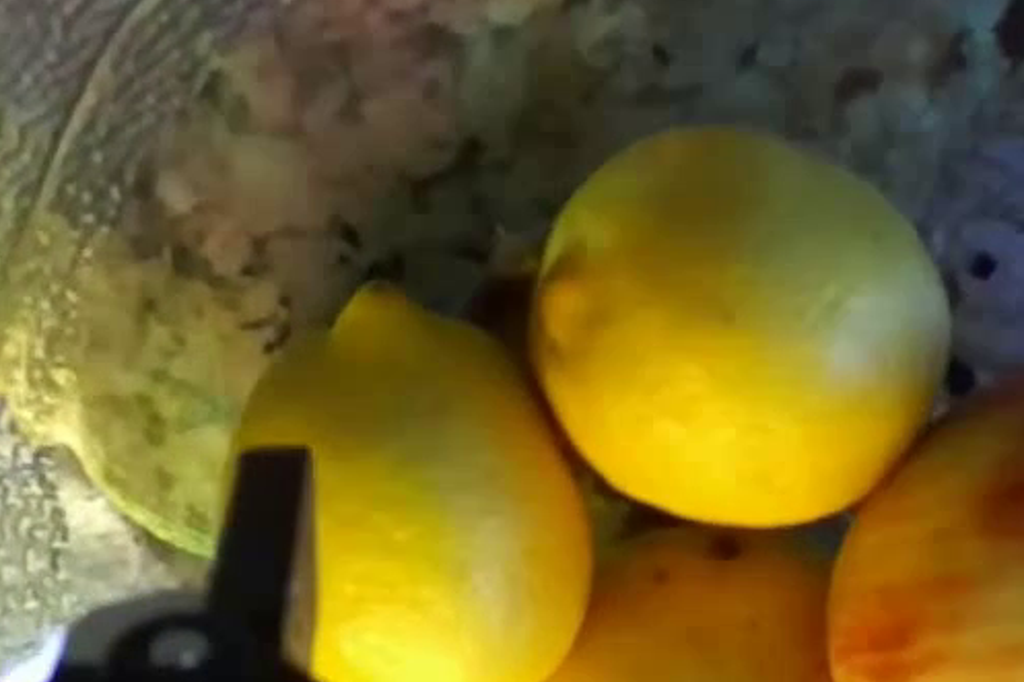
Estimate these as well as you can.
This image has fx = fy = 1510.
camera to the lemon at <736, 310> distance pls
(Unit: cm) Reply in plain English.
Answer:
In this image, the depth of the lemon at <736, 310> is roughly 20.2 cm.
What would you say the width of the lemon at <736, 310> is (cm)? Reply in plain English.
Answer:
The lemon at <736, 310> is approximately 5.8 cm in width.
